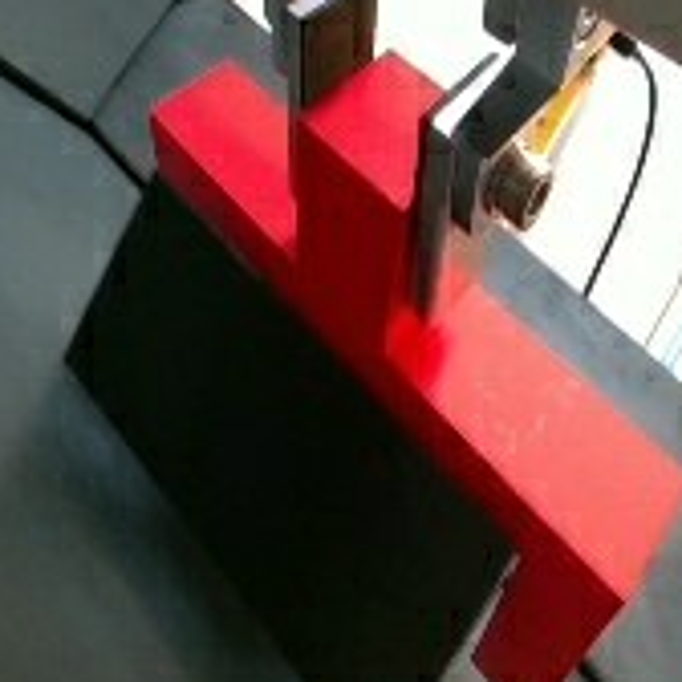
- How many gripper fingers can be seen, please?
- There are two gripper fingers in view.
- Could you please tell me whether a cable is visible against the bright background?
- Yes, a thin dark cable hangs at the upper right.
- Estimate the distance between the camera and the spot located at (274, 481).
- 15.2 cm
- Which is further off, pixel (131, 623) or pixel (594, 160)?
- Pixel (594, 160)
- I'd like to know the distance between the spot located at (274, 481) and pixel (594, 160).
- 50.7 cm
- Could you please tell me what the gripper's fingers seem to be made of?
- Metal, by the look of it.
